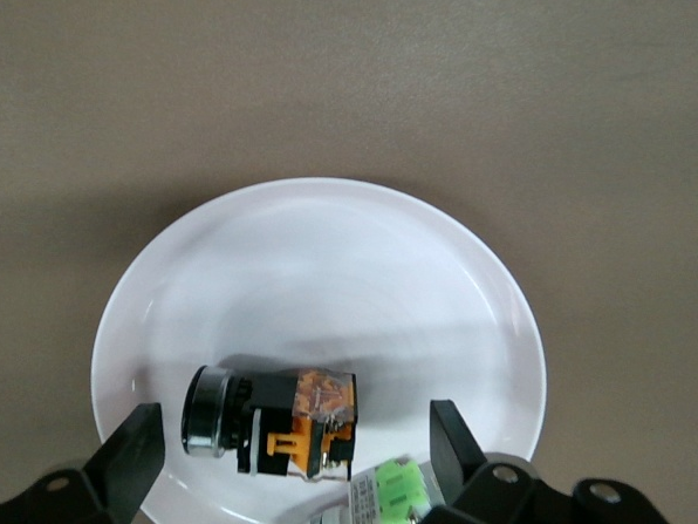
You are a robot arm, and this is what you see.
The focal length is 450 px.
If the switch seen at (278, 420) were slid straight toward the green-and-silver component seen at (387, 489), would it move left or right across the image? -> right
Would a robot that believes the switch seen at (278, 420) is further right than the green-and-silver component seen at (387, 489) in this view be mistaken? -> yes
